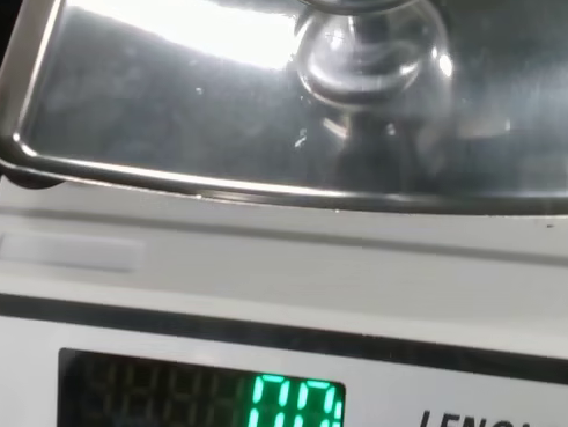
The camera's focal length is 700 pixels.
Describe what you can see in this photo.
A shiny metal tray sits on top of a white digital scale with a dark stripe across its front. A rounded, shiny object is at the top of the view, over the tray. Part of a dark display with lit green digits shows at the bottom, next to some dark lettering that is cut off.
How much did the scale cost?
The photo doesn't show what the scale cost, so I can't tell.
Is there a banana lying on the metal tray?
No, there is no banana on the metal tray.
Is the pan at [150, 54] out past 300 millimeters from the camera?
no
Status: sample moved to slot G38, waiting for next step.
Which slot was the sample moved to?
Slot G38
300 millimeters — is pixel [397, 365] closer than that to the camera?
yes
